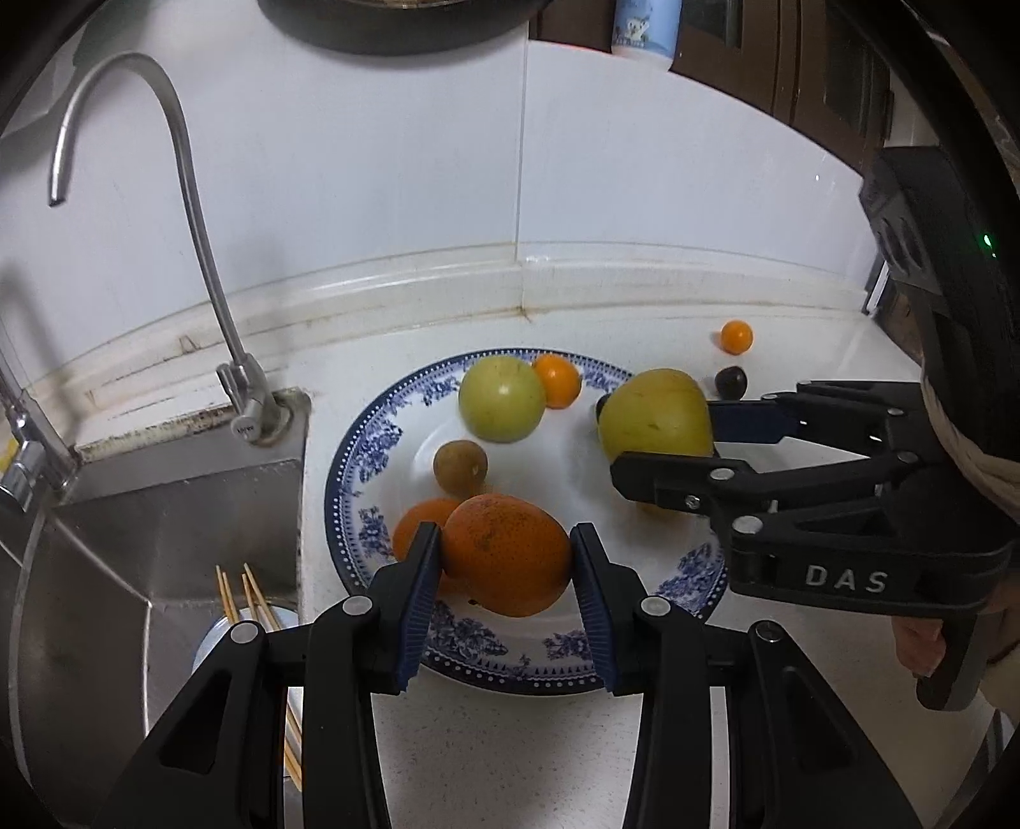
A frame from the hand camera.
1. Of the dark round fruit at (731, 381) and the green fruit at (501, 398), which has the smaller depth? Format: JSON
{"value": "green fruit"}
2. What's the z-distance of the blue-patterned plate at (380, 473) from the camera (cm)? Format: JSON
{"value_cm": 20.0}
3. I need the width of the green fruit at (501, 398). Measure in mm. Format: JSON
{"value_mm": 48}
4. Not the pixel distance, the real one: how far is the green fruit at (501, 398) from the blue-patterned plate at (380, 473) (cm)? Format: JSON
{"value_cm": 7.5}
